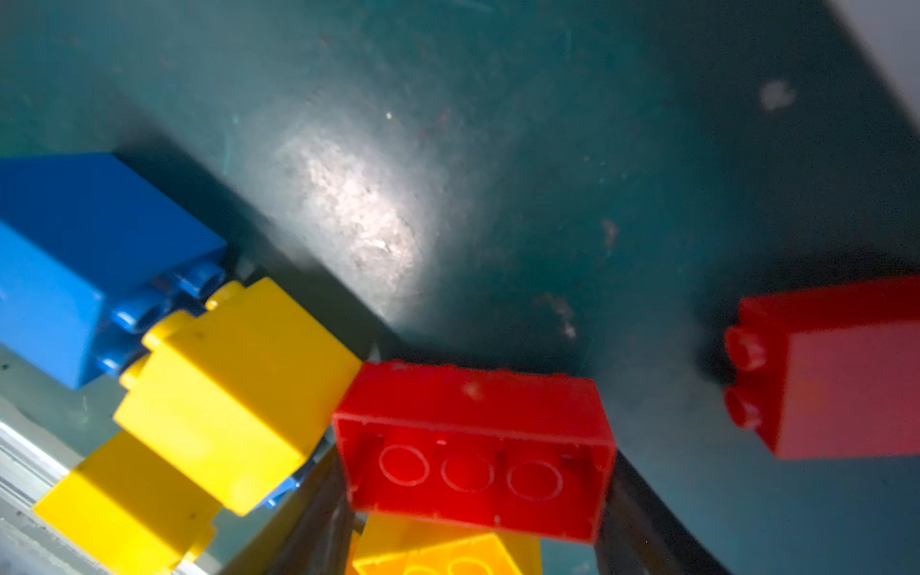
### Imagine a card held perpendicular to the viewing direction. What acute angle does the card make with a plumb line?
64°.

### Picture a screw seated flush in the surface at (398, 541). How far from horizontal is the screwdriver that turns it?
21°.

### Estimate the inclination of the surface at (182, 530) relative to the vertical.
6°.

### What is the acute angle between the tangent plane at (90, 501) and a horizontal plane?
4°.

